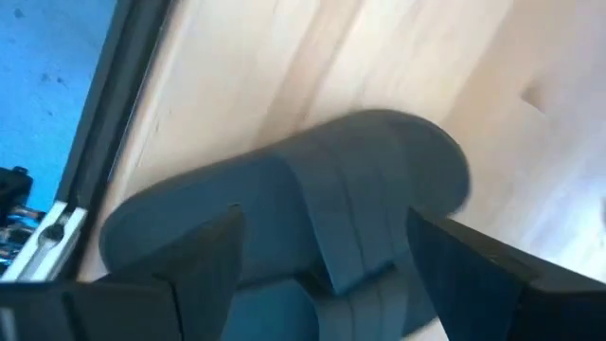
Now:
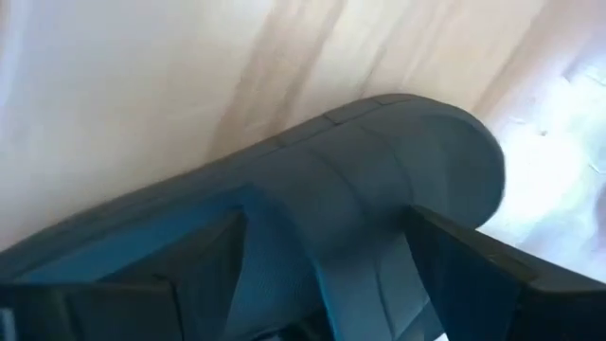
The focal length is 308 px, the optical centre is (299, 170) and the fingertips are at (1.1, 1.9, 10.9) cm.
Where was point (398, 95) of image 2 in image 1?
[378, 107]
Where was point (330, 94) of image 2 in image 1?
[333, 108]
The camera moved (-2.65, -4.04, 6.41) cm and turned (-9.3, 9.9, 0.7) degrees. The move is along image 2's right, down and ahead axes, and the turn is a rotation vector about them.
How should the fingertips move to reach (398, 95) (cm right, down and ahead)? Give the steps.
Match in image 1: (378, 107)
Lens distortion: small
Without the rotation = (378, 107) rotated by (9.3, -9.9, -0.7) degrees = (324, 55)
Shift in x = 324 − 398 = -74 px
Pixels from centre = 324 − 299 = 25 px
Depth = (focal length × move right − pixels from centre × move ahead) ÷ shift = (308 × (-2.65) − 25 × 6.41) ÷ (-74) = (-816.2 − 160.25) ÷ (-74) = -976.45 ÷ (-74) = 13.2 cm
Right of the camera = (x − centre x) × depth ÷ focal length = (398 − 299) × 13.2 ÷ 308 = 4.2 cm
Down from the camera = (y − centre y) × depth ÷ focal length = (95 − 170) × 13.2 ÷ 308 = -3.2 cm
Offset = (right, down, depth) − fingertips = (4.2, -3.2, 13.2) − (1.1, 1.9, 10.9) = (3.1, -5.1, 2.3) cm
Between the fingers? no
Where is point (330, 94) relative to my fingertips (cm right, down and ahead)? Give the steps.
Match in image 1: (333, 108)
Lens distortion: small
Without the rotation = (333, 108) rotated by (9.3, -9.9, -0.7) degrees = (279, 54)
Shift in x = 279 − 330 = -51 px
Pixels from centre = 279 − 299 = -20 px
Depth = (focal length × move right − pixels from centre × move ahead) ÷ shift = (308 × (-2.65) − (-20) × 6.41) ÷ (-51) = (-816.2 − (-128.2)) ÷ (-51) = -688 ÷ (-51) = 13.5 cm
Right of the camera = (x − centre x) × depth ÷ focal length = (330 − 299) × 13.5 ÷ 308 = 1.4 cm
Down from the camera = (y − centre y) × depth ÷ focal length = (94 − 170) × 13.5 ÷ 308 = -3.3 cm
Offset = (right, down, depth) − fingertips = (1.4, -3.3, 13.5) − (1.1, 1.9, 10.9) = (0.3, -5.2, 2.6) cm
Between the fingers? no
